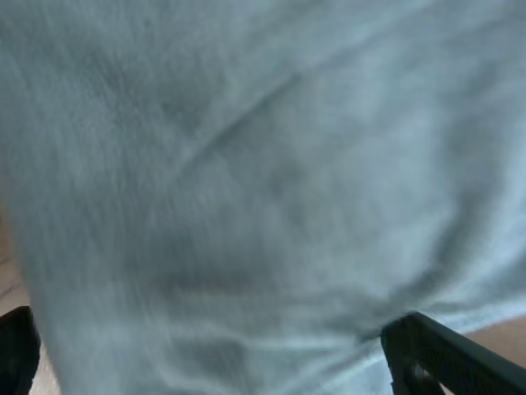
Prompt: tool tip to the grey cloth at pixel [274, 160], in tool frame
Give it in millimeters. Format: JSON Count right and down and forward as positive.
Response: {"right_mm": 20, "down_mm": -34, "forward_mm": 34}

